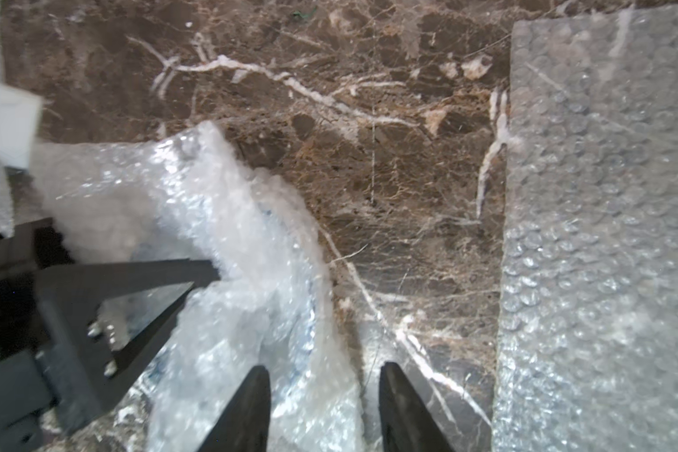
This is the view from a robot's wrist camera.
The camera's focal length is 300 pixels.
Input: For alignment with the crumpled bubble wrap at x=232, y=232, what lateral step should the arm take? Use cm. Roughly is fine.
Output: 5 cm left
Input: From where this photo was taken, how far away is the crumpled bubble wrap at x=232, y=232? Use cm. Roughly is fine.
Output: 17 cm
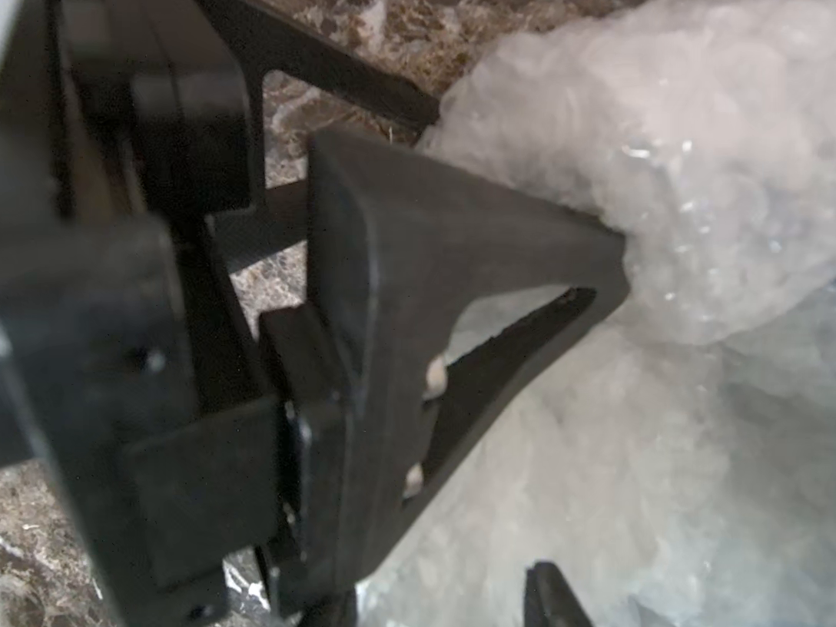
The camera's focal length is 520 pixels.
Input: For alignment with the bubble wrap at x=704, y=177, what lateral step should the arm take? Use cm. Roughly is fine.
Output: 4 cm right
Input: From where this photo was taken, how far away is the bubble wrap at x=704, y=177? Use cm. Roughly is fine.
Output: 9 cm
